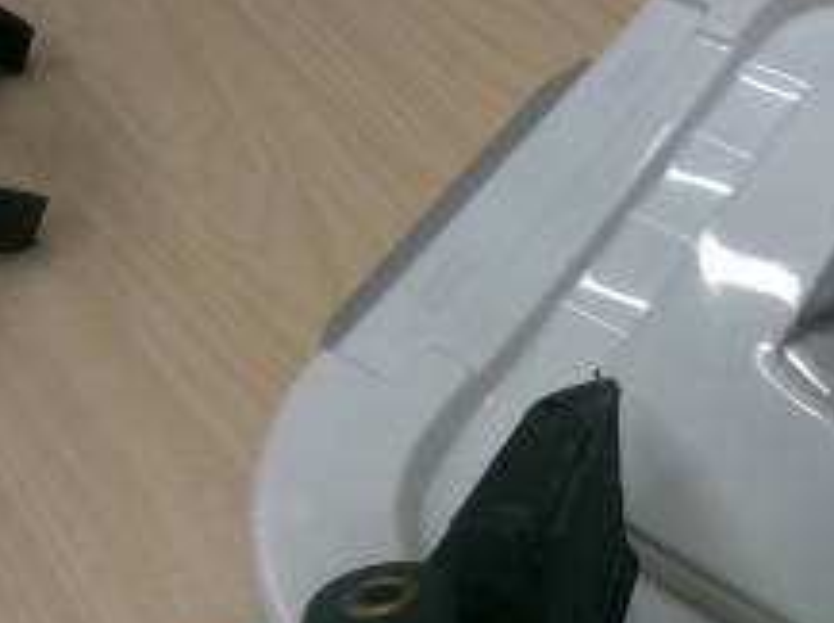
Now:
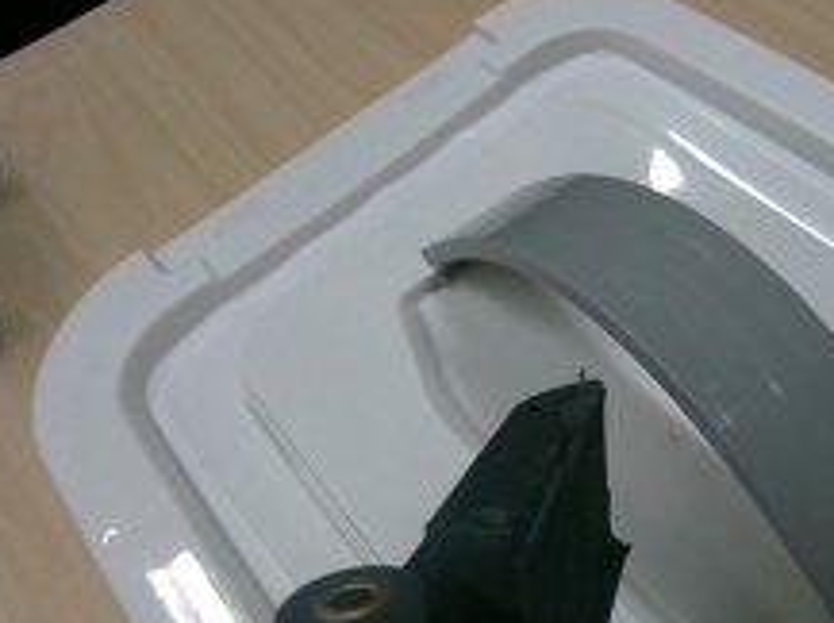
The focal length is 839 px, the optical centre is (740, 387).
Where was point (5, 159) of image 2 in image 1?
[38, 22]
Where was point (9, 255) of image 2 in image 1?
[52, 136]
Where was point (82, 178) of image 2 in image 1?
[140, 55]
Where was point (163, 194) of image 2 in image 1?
[244, 83]
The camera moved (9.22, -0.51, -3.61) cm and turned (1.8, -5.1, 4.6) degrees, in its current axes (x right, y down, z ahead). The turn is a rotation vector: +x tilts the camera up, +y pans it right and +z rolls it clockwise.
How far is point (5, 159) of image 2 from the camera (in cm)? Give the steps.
Same point in image 1: (38, 22)
Lens distortion: small
Without the rotation = (38, 22) rotated by (-1.8, 5.1, -4.6) degrees = (140, 126)
Disparity in x = 140 - 5 = 135 px
Pixels from centre = 140 - 740 = -600 px
Depth = (focal length * move right - pixels from centre * move ahead) / disparity = (839 * 9.22 - (-600) * (-3.61)) / 135 = (7735.58 - 2166) / 135 = 5569.58 / 135 = 41.3 cm
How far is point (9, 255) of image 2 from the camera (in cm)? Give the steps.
Same point in image 1: (52, 136)
Lens distortion: small
Without the rotation = (52, 136) rotated by (-1.8, 5.1, -4.6) degrees = (158, 229)
Disparity in x = 158 - 9 = 149 px
Pixels from centre = 158 - 740 = -582 px
Depth = (focal length * move right - pixels from centre * move ahead) / disparity = (839 * 9.22 - (-582) * (-3.61)) / 149 = (7735.58 - 2101.02) / 149 = 5634.56 / 149 = 37.8 cm
